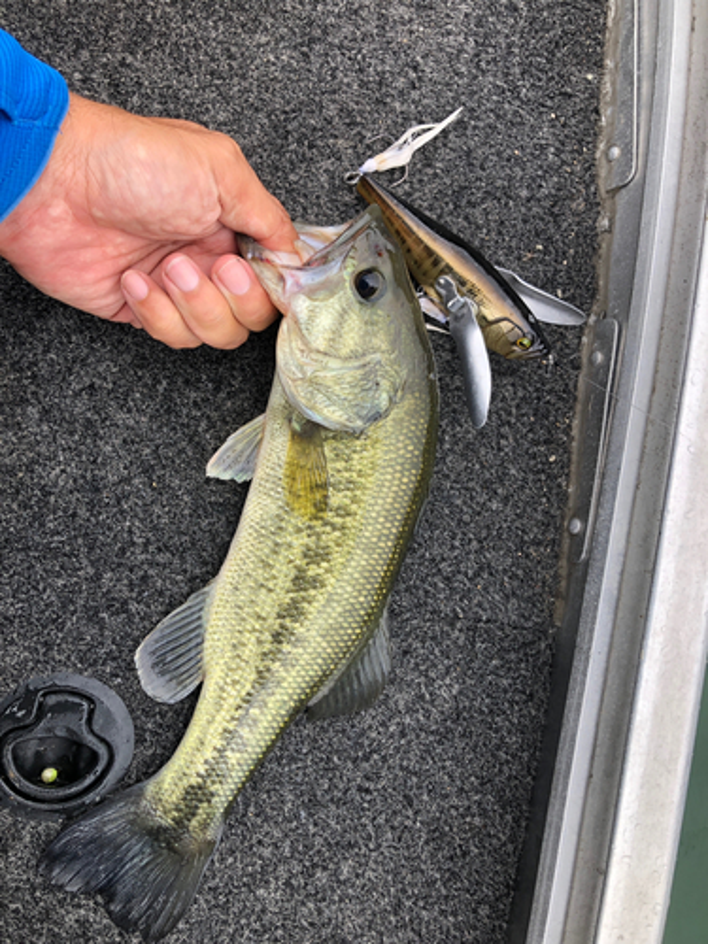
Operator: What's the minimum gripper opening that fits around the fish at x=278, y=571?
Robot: approx. 75 millimeters
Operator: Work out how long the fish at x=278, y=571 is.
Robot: approx. 330 millimeters
